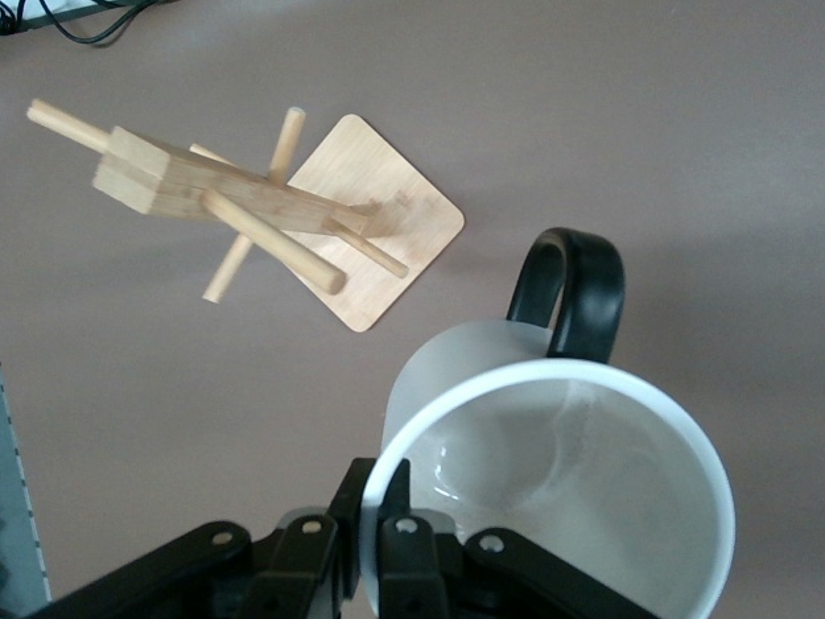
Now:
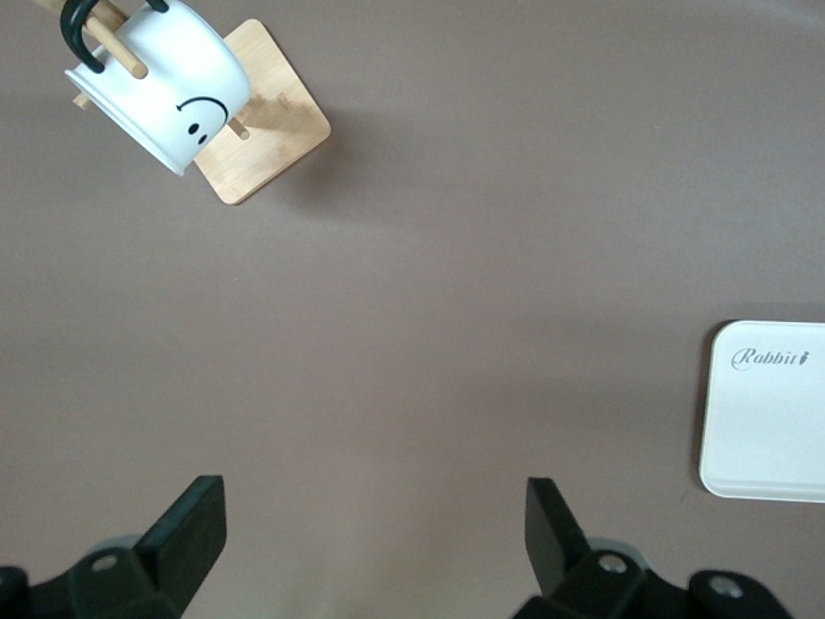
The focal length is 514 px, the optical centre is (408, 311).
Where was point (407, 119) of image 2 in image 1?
[554, 186]
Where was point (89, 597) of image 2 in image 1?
on the gripper
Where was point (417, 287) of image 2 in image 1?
hidden
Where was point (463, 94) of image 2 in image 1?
[620, 140]
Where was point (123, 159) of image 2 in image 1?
[231, 303]
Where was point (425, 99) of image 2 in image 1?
[573, 157]
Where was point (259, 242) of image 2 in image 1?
[403, 366]
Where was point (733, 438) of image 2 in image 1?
out of view
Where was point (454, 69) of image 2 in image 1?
[602, 113]
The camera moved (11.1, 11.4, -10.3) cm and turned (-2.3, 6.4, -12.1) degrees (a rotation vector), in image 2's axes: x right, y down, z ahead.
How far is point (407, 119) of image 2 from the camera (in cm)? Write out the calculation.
Match in image 1: (554, 186)
Lens distortion: small
Corrected for the turn = (554, 186) rotated by (2.3, -6.4, 12.1) degrees = (519, 195)
Disparity in x = 519 - 407 = 112 px
Pixels from centre = 519 - 408 = 111 px
Depth = (focal length × move right - pixels from centre × move ahead) / disparity = (514 × 11.1 - 111 × (-10.3)) / 112 = (5705.4 - (-1143.3)) / 112 = 6848.7 / 112 = 61.1 cm
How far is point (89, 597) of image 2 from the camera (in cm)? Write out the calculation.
Match in image 1: it moves with the camera, so can't triangulate
Depth ≈ 9.4 cm
